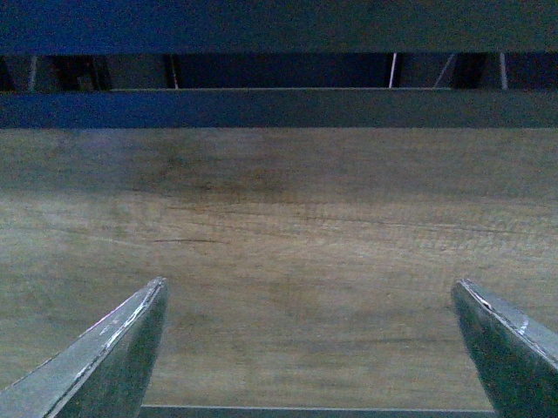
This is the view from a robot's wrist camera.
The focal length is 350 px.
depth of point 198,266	12.0 in
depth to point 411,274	12.0 in
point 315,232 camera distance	11.3 in
